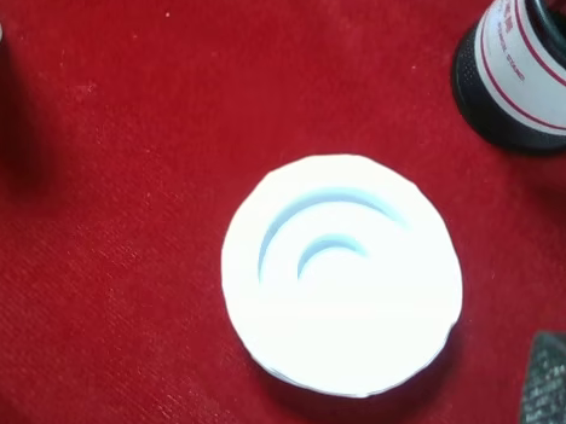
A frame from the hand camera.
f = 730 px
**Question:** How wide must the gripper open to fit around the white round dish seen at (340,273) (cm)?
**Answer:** 10.4

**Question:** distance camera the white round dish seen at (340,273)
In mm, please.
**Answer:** 332

